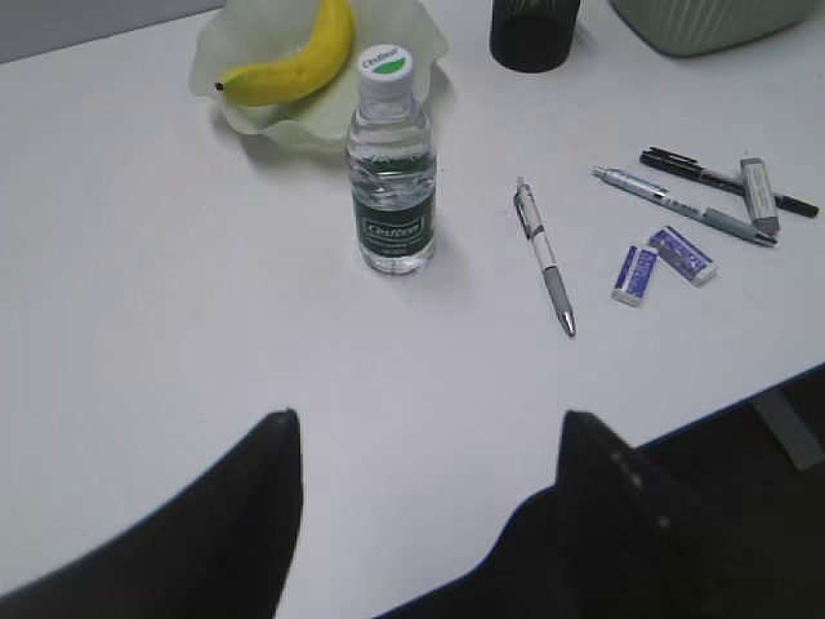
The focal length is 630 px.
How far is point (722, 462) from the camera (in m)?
1.064
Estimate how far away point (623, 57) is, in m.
0.606
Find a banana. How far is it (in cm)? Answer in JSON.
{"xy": [285, 80], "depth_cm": 53.2}
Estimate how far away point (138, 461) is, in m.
0.405
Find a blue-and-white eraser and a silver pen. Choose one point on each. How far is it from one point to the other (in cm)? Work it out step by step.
Blue-and-white eraser: pixel (691, 263), depth ~ 46.4 cm
Silver pen: pixel (525, 205), depth ~ 50.5 cm
Difference across the image ~ 12.3 cm
Depth difference = 50.5 - 46.4 = 4.1 cm
Total distance = sqrt(difference across the image**2 + depth difference**2) = sqrt(12.3**2 + 4.1**2) = 13.0 cm
